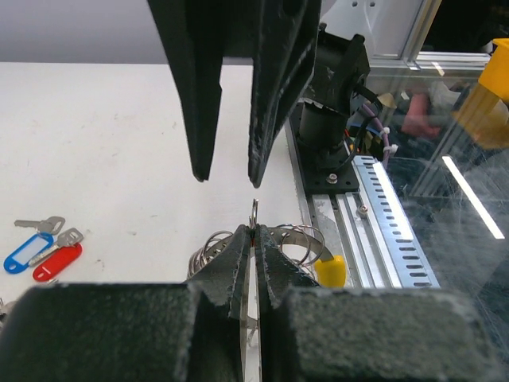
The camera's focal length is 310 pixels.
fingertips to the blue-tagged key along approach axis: 57 millimeters
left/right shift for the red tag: 191 millimeters to the left
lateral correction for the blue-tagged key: 234 millimeters to the left
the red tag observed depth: 312 millimeters
